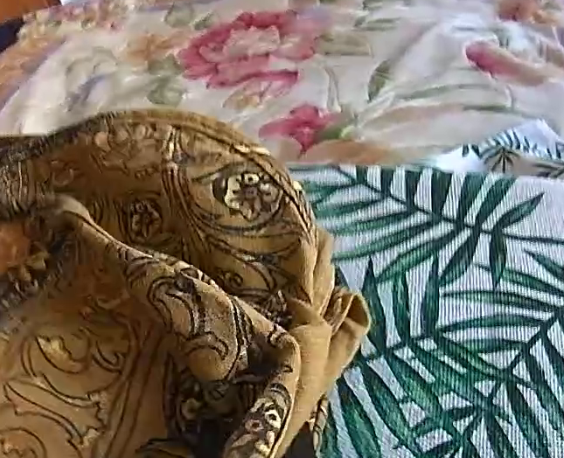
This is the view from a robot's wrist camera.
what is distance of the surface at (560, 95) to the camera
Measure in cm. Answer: Roughly 71.8 cm.
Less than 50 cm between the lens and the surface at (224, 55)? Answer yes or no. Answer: no
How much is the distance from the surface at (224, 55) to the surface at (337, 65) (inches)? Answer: Best guess: 8.4 in.
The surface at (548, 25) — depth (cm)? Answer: Maybe 85.5 cm.
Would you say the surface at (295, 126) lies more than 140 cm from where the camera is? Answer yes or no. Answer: no
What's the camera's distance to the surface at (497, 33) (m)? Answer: That's 0.853 m.
